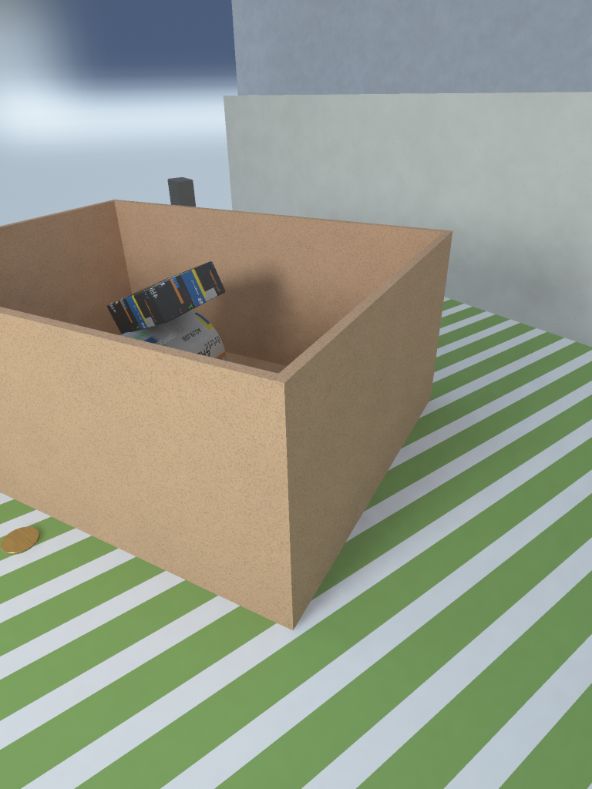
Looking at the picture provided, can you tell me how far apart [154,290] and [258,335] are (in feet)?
0.634

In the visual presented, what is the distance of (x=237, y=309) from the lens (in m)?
0.594

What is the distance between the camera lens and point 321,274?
0.521 metres

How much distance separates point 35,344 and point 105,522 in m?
0.133

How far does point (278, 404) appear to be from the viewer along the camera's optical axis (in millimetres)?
229

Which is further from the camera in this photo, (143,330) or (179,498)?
(143,330)

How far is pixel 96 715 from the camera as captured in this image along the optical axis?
26.8 centimetres

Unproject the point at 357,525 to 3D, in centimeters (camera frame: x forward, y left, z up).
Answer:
(38.2, -4.5, -9.7)

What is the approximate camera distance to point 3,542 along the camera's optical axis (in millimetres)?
371

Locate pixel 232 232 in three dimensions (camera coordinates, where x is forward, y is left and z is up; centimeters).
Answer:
(54.8, 6.8, 17.3)

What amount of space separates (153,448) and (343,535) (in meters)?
0.149

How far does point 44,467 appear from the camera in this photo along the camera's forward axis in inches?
14.31

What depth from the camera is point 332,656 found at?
294 mm

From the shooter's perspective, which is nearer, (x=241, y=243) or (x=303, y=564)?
(x=303, y=564)

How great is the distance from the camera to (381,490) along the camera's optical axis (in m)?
0.414

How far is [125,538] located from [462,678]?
0.748 ft

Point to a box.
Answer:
(166,299)
